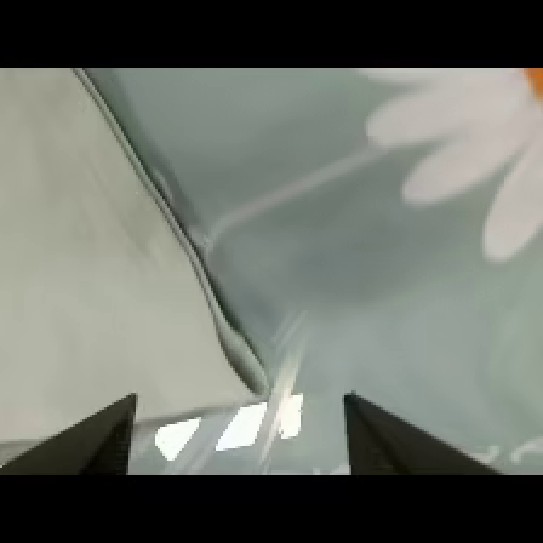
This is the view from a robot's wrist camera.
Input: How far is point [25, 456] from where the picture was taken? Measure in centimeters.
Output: 14.0 centimeters
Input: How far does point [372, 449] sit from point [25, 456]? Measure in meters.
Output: 0.098 meters
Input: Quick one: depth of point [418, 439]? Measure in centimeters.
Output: 15.3 centimeters
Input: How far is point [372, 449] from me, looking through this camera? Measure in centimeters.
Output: 16.8 centimeters
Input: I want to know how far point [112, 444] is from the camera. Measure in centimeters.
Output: 16.5 centimeters
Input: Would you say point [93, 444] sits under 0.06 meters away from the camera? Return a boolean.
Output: false
